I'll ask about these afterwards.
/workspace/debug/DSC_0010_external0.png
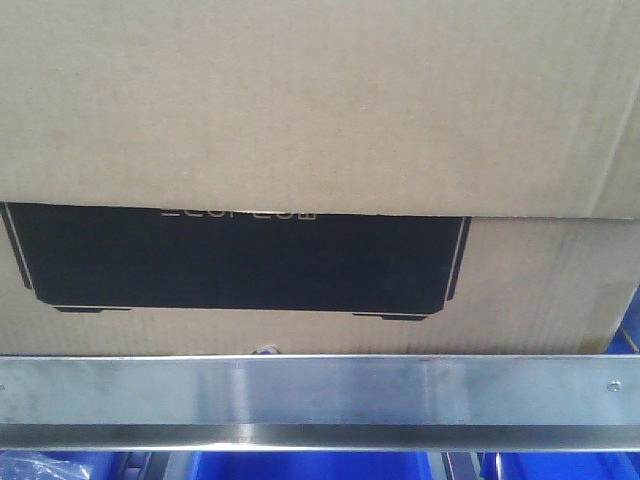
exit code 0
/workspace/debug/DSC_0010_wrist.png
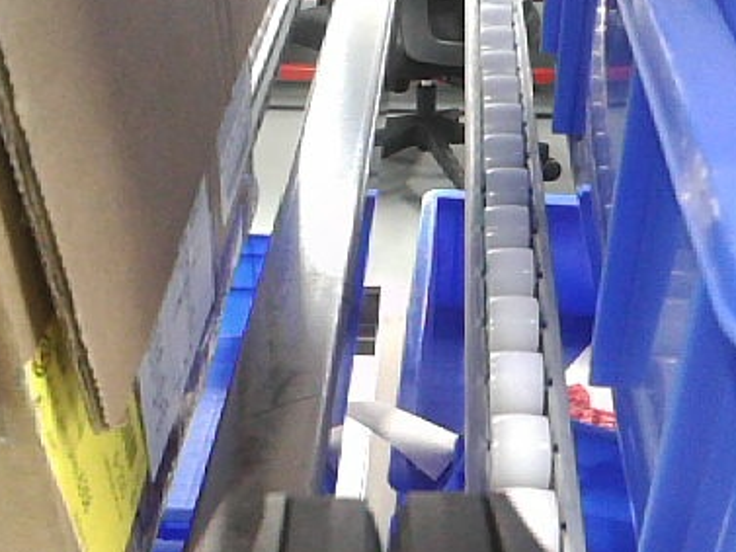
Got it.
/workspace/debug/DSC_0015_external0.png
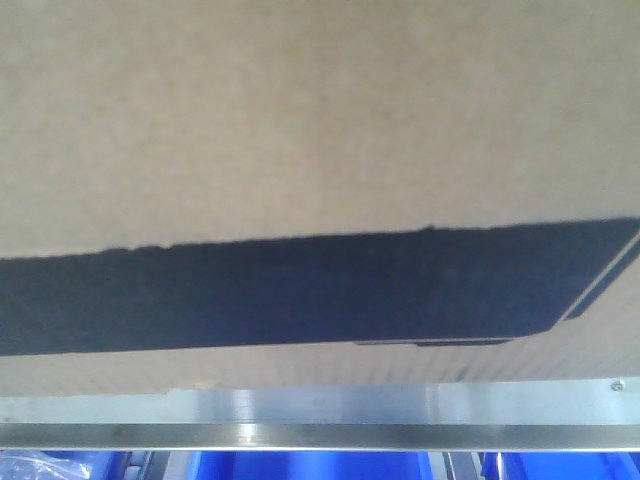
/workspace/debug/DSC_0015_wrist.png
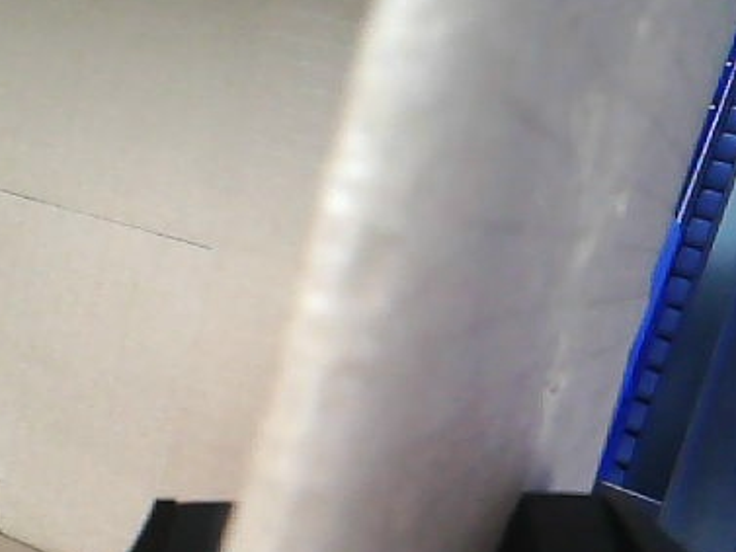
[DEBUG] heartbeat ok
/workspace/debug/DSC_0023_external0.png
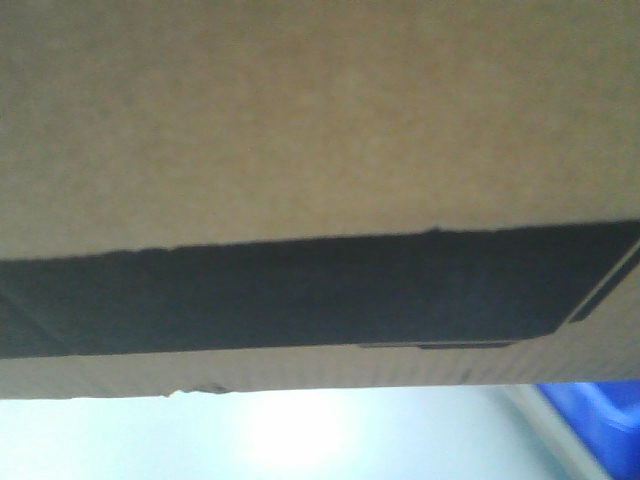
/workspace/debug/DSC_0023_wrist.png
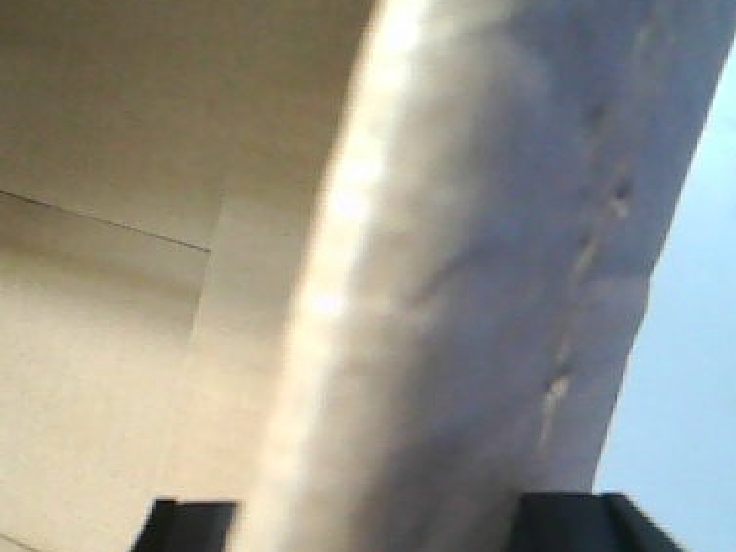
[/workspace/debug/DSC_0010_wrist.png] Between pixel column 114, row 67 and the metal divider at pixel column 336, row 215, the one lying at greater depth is the metal divider at pixel column 336, row 215.
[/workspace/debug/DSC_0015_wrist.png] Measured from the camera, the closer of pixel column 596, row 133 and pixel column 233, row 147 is pixel column 596, row 133.
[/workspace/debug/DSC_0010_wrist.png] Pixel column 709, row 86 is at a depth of 203mm.
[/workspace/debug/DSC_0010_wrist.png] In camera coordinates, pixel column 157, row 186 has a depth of 274mm.
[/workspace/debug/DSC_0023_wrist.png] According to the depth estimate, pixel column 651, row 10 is 115mm from the camera.
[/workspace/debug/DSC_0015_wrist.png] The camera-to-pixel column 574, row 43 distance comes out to 89mm.
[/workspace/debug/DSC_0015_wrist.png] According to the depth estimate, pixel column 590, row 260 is 126mm from the camera.
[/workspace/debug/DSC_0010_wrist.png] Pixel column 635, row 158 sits 295mm from the camera.
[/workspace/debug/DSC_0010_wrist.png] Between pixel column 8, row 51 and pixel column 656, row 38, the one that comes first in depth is pixel column 8, row 51.
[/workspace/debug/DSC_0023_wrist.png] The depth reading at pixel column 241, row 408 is 325mm.
